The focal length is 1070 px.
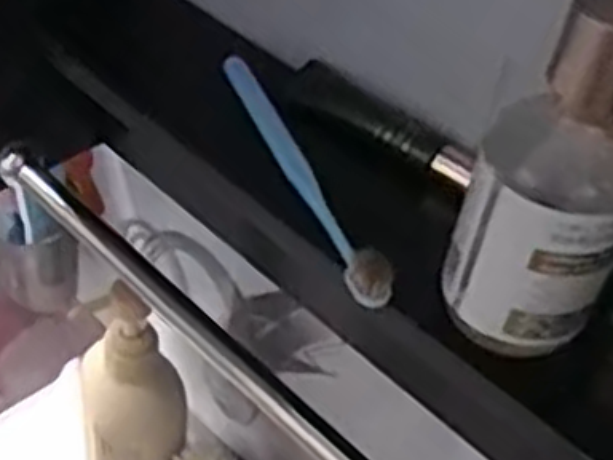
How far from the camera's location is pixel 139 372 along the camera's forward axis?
0.678m

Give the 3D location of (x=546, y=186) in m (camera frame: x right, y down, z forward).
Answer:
(0.082, -0.015, 0.396)

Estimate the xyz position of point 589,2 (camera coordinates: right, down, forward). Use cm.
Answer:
(8.8, -7.2, 36.1)

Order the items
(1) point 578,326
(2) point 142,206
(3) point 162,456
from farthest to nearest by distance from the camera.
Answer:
(2) point 142,206, (3) point 162,456, (1) point 578,326

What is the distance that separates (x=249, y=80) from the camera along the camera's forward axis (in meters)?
0.555

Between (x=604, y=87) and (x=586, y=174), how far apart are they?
0.034 metres

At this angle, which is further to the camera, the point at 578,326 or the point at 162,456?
the point at 162,456

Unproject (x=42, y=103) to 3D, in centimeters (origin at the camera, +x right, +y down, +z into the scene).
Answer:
(-15.7, -7.6, 62.4)

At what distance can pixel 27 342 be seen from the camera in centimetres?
170.2

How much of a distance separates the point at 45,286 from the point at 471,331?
16.94 inches

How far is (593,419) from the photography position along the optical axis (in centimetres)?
46.1

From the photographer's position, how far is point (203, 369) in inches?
31.65

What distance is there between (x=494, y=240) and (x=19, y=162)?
0.342m

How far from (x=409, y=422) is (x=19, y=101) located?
303 millimetres

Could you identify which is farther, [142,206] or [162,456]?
[142,206]

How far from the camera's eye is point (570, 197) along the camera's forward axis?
1.300 ft

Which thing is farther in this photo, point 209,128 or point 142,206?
point 142,206

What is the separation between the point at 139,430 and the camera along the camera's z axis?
700 mm

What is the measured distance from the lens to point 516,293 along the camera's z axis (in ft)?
1.365

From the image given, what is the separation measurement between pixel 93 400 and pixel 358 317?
20.6cm

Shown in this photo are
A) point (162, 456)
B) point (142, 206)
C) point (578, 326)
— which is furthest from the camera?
point (142, 206)

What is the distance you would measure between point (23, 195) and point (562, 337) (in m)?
0.434

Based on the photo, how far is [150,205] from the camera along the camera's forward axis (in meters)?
0.803
